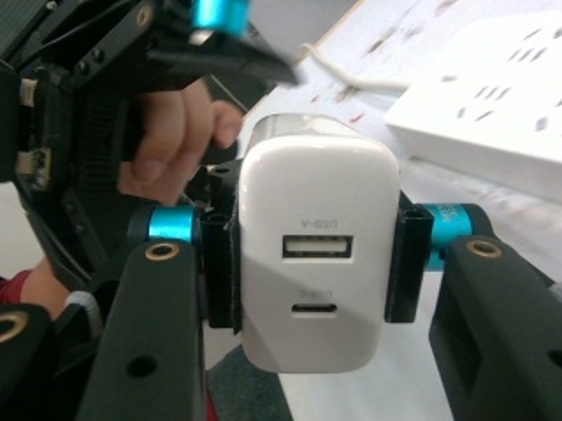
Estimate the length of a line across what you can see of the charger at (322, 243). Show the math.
Real size ~ 3.4 cm
Edge pixels: (241, 243), (392, 243)
Size in the image = 392 - 241 = 151 px
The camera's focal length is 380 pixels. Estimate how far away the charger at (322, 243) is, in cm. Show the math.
Distance from the camera = focal length * real size / size in the image = 380 * 3.4 / 151 = 8.6 cm
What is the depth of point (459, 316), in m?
0.073
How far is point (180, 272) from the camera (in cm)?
7.0
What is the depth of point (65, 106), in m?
0.144
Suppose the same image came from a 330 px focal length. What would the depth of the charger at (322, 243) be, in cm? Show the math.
Distance from the camera = focal length * real size / size in the image = 330 * 3.4 / 151 = 7.4 cm
